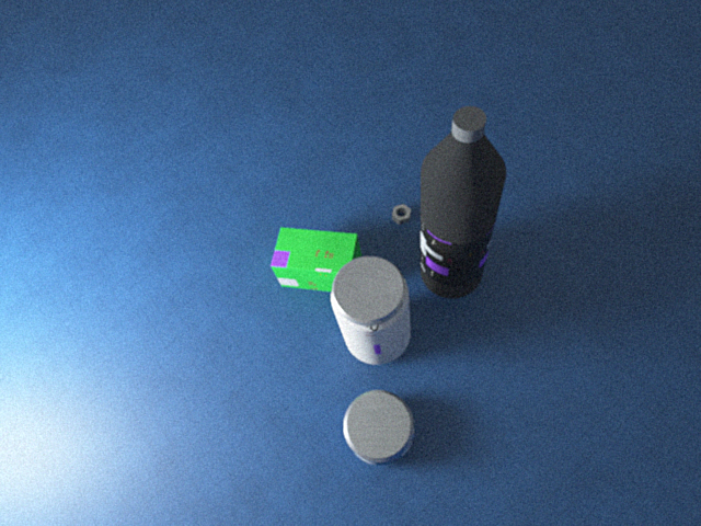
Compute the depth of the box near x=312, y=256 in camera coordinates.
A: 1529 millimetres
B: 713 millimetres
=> B
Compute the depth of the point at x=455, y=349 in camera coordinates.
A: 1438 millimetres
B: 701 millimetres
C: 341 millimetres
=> B
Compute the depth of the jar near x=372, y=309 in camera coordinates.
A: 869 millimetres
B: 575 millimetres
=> B
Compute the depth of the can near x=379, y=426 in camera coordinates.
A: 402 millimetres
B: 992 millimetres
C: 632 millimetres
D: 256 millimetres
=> C
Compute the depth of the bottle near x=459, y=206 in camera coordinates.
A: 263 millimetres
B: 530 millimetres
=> B
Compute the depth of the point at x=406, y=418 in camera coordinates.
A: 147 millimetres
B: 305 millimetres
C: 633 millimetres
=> C
